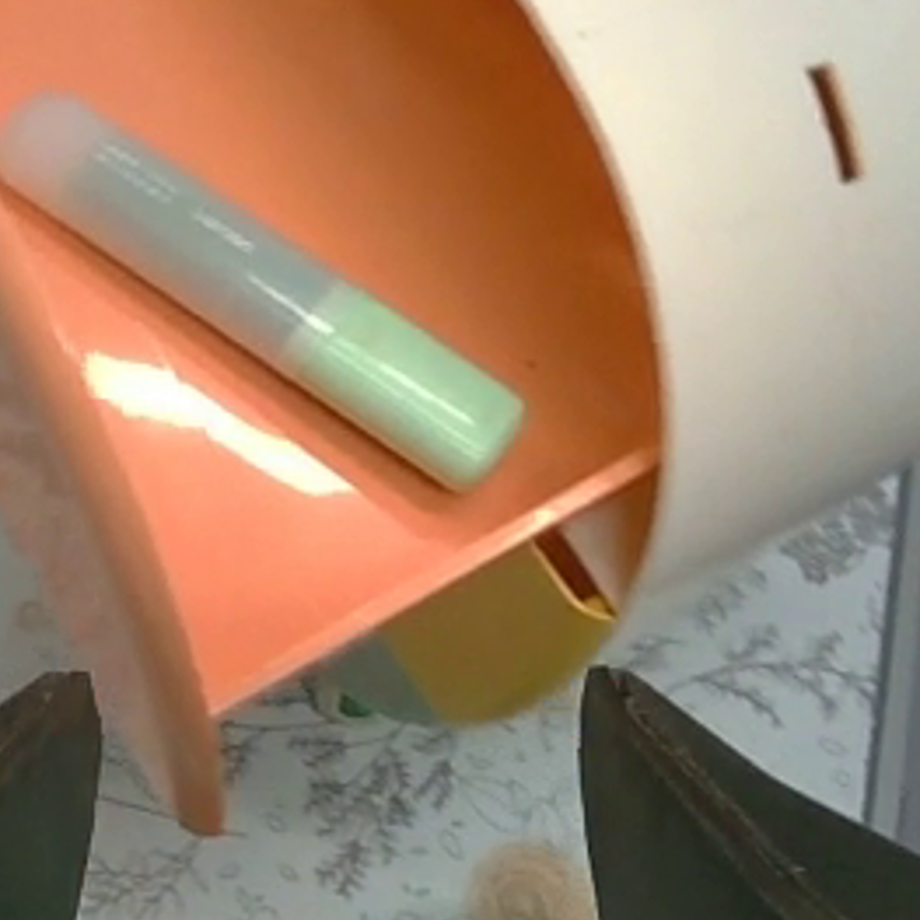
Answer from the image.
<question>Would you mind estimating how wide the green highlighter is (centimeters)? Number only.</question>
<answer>2.2</answer>
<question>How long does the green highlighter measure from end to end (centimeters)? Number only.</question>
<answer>11.8</answer>
